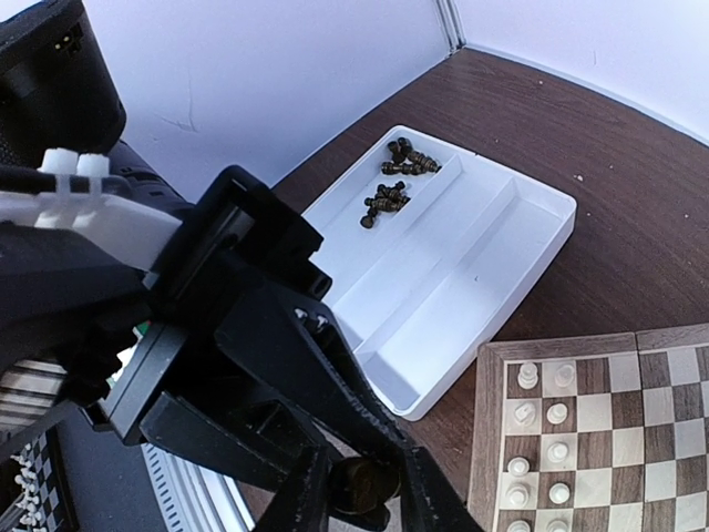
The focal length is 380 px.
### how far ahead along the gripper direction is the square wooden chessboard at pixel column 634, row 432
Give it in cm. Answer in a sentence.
The fingertips would draw level with the square wooden chessboard at pixel column 634, row 432 after a forward move of 8.6cm.

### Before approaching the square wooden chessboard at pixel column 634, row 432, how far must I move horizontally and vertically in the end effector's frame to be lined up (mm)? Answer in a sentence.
The sideways and vertical offset from the gripper's axis to the square wooden chessboard at pixel column 634, row 432 is 213mm right and 123mm down.

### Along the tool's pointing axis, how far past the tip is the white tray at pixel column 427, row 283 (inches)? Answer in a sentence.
In the pointing direction, the distance still to close between the jaws and the white tray at pixel column 427, row 283 is 10.9in.

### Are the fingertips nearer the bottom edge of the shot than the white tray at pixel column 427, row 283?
Yes.

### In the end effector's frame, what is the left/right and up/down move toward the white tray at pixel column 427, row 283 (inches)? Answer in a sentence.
The in-plane displacement from the gripper axis to the white tray at pixel column 427, row 283 amounts to 2.6in right and 3.3in down.

